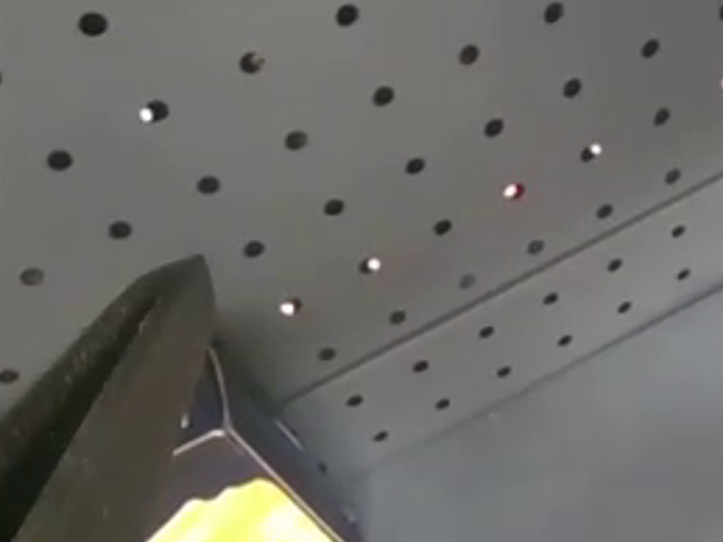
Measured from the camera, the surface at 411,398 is 31.9 centimeters away.
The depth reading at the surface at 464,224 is 27.7 centimeters.
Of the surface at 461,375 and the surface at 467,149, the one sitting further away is the surface at 461,375.
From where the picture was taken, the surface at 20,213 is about 23.2 centimeters away.
